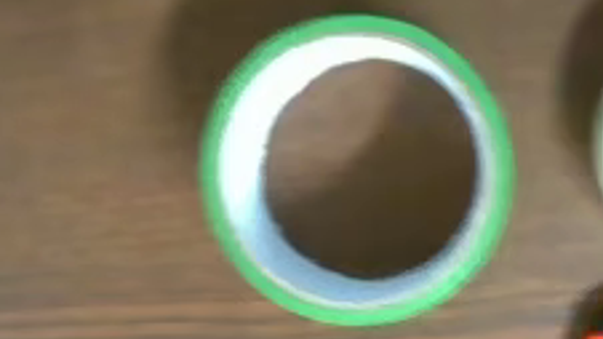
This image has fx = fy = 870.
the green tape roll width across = 9.0 cm.
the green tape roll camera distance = 25.8 cm.
